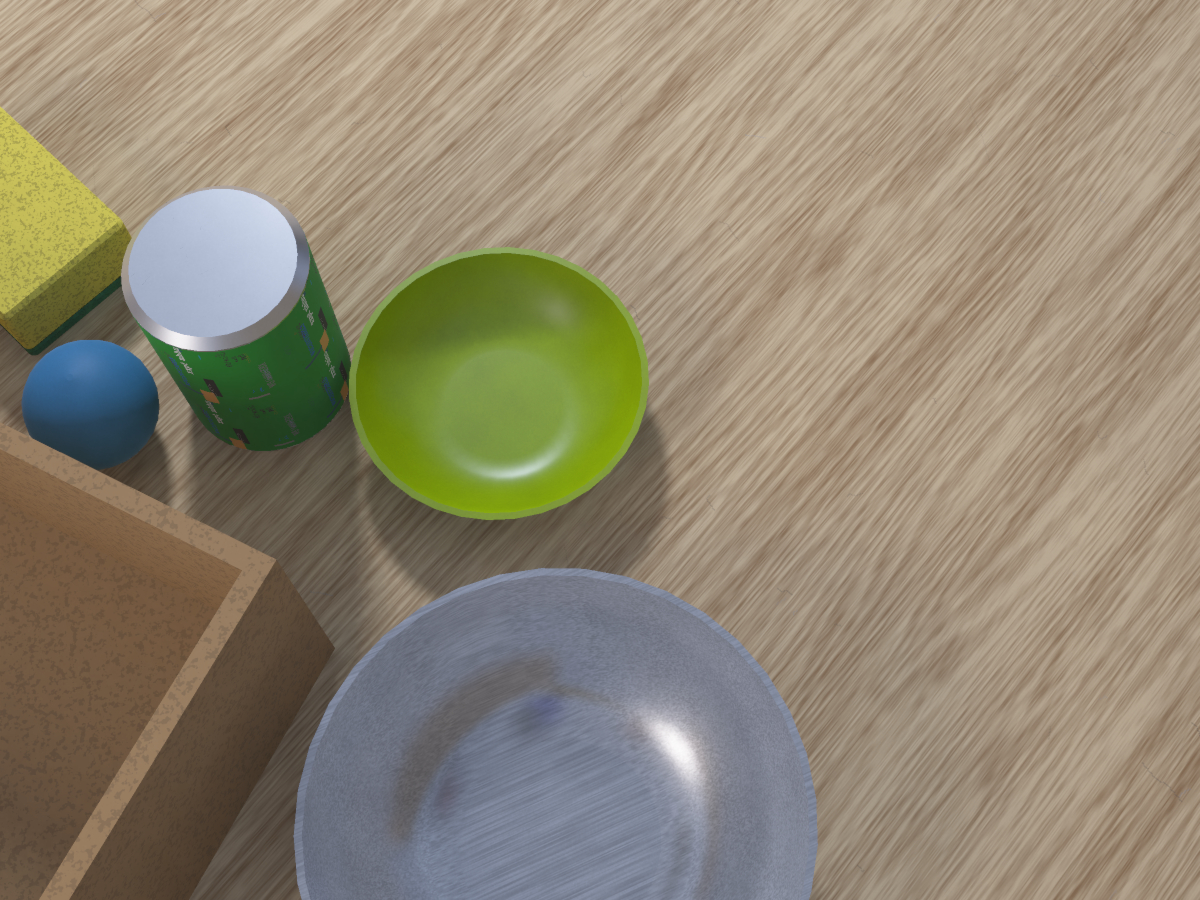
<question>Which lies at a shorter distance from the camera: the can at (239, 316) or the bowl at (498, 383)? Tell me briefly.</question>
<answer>Looks like the can.</answer>
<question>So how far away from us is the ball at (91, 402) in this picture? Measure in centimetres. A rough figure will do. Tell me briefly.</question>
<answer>Somewhere near 64 centimeters.</answer>
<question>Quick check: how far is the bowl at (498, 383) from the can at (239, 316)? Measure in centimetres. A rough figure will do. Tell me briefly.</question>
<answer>Roughly 14 centimeters.</answer>
